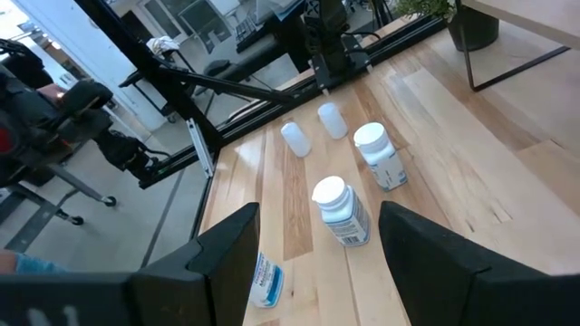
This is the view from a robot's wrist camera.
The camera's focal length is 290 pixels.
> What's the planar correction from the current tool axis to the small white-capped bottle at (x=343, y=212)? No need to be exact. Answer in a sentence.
The alignment correction needed for the small white-capped bottle at (x=343, y=212) in gripper coordinates is 5 cm to the right and 11 cm down.
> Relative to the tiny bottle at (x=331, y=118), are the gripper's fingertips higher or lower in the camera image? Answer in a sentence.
In the camera image, the gripper's fingertips appear lower than the tiny bottle at (x=331, y=118).
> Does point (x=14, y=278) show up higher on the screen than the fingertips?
No.
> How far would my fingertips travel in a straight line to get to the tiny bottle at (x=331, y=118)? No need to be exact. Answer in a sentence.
From the fingertips, the distance to the tiny bottle at (x=331, y=118) comes to 41 cm.
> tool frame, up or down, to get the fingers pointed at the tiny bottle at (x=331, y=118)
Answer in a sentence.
In gripper coordinates, pointing straight at the tiny bottle at (x=331, y=118) requires the gripper to move down.
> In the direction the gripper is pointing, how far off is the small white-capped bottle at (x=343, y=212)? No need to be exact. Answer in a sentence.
In the gripper's forward direction, the gap from the tips to the small white-capped bottle at (x=343, y=212) measures 19 cm.
